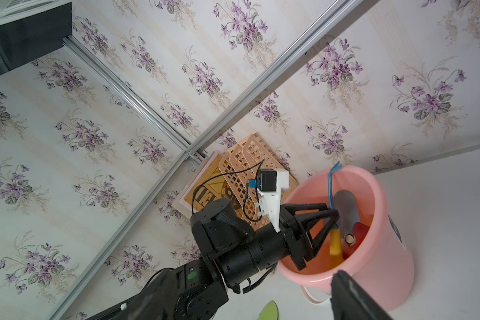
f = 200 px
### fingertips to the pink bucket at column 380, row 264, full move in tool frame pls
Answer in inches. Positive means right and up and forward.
7.3, -6.3, 5.5

